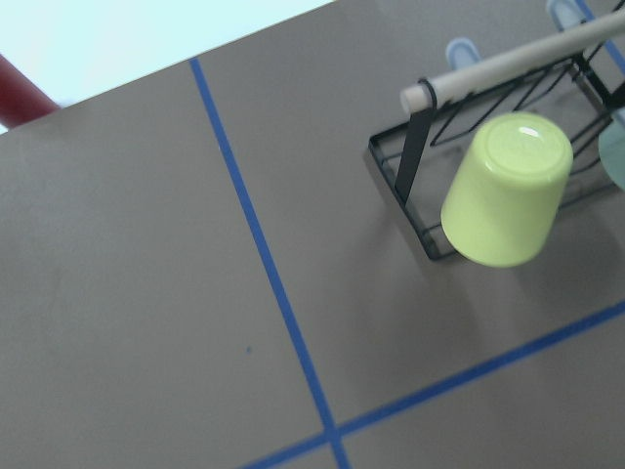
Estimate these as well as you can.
What's the camera depth reading for point 134,129? -> 47.3 cm.
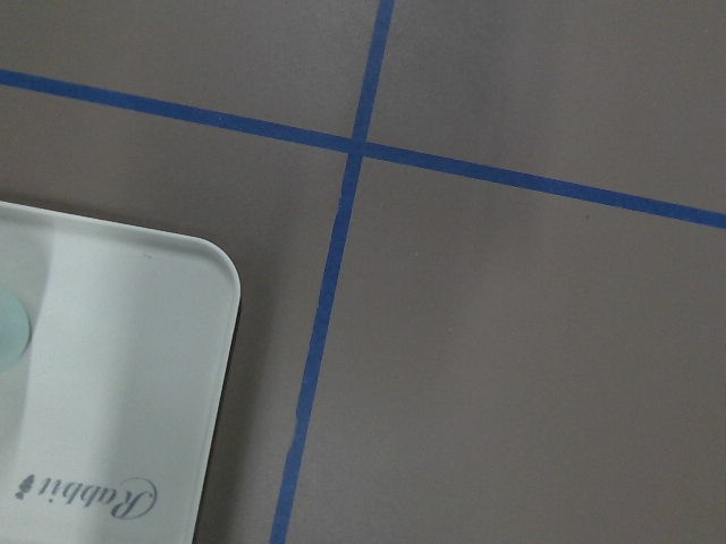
What's the camera depth reading for point 235,171? -> 34.8 cm.
